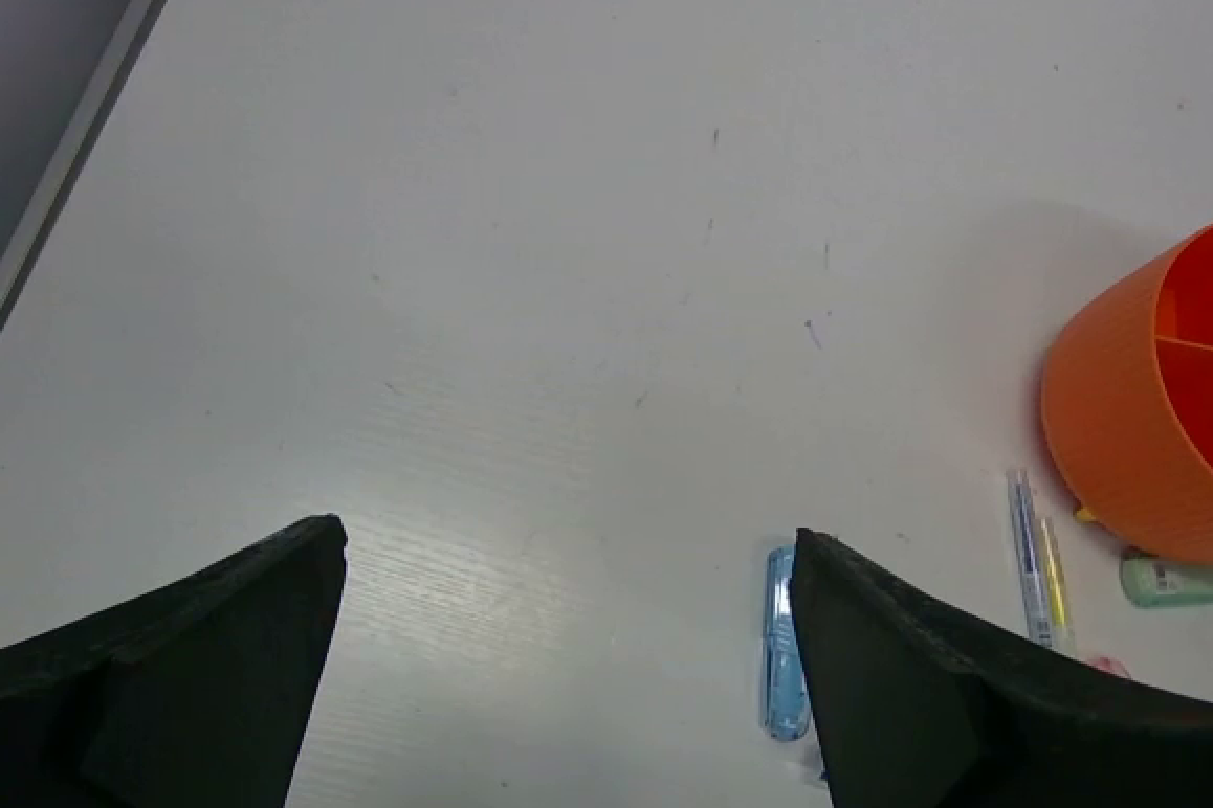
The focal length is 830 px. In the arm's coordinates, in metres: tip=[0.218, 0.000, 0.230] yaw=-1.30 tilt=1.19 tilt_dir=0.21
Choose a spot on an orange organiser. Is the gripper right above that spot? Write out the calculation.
Orange organiser: pixel (1155, 371)
Where the gripper would land: (509, 639)
Error right in the image ≈ 0.249 m
Error up in the image ≈ 0.102 m
Image right, in the arm's axes = (cos(yaw), sin(yaw)) = (cos(-1.30), sin(-1.30)) = (0.267, -0.964)
Image up, in the arm's axes = (-sin(yaw), cos(yaw)) = (0.964, 0.267)
Move = error right * image right + error up * image up = 0.249 * (0.267, -0.964) + 0.102 * (0.964, 0.267) = (0.165, -0.213) m
New position = tip + move = (0.218, 0.000) + (0.165, -0.213) = (0.383, -0.213) m
Length of the move = sqrt(0.165^2 + (-0.213)^2) = 0.269 m
Lined up (within 0.02 m)? 0.269 >= 0.02, so no
